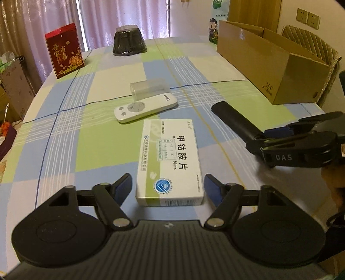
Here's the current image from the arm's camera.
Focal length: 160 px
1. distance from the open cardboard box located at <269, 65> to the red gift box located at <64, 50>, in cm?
Estimated: 56.5 cm.
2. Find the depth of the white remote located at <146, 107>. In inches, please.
The white remote located at <146, 107> sits about 10.7 in away.
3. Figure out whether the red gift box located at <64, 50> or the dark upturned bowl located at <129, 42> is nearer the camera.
Looks like the red gift box.
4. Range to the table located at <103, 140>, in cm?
24.1 cm or so.
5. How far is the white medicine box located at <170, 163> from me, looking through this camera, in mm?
Close to 181 mm.
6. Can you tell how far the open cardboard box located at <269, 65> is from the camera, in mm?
Looks like 276 mm.
